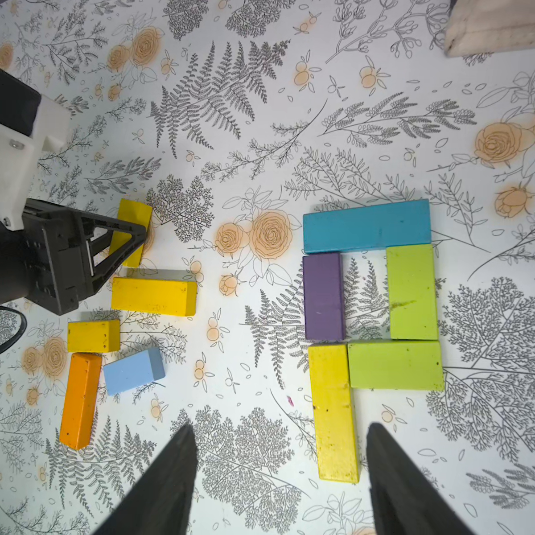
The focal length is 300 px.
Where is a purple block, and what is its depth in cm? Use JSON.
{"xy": [323, 297], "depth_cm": 22.7}
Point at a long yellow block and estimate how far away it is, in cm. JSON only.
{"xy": [333, 413], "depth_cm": 21.9}
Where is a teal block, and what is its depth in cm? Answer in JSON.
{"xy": [365, 226], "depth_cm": 21.9}
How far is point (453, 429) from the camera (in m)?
0.20
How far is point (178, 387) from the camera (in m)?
0.28
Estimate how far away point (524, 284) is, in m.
0.20
